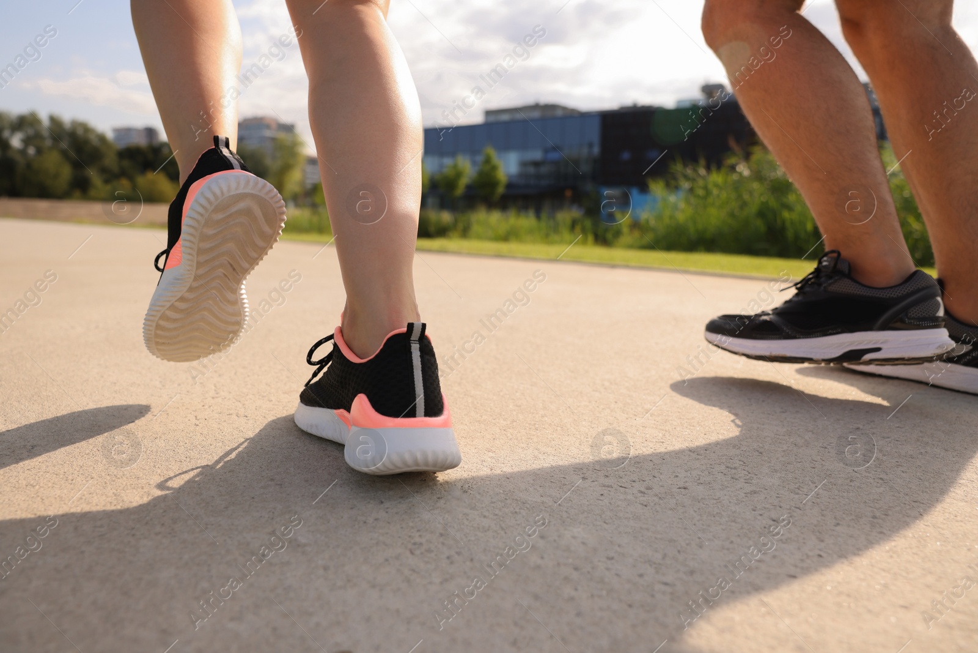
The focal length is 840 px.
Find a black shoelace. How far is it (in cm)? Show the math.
Location: (818, 272)
Endpoints: (782, 290), (841, 254)
Apparent span = sqrt((841 - 782)^2 + (290 - 254)^2) = 69 px
Real span ≈ 8.4 cm
Depth = focal length * real span / apparent span = 840 * 8.4 / 69 = 102.3 cm
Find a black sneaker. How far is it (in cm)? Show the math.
Location: (842, 320)
Endpoints: (707, 330), (942, 314)
Apparent span = sqrt((942 - 707)^2 + (330 - 314)^2) = 236 px
Real span ≈ 27.3 cm
Depth = focal length * real span / apparent span = 840 * 27.3 / 236 = 97.2 cm
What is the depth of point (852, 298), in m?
0.979
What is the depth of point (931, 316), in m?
0.950
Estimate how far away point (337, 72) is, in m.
0.813
